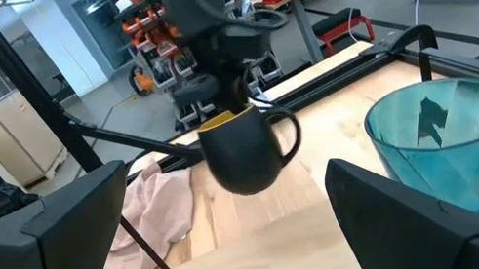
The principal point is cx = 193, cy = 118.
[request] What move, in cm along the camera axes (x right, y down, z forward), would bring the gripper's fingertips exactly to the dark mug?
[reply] [4.4, 1.3, 27.1]
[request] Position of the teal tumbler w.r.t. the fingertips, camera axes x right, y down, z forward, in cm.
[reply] [19.4, -1.3, 15.8]
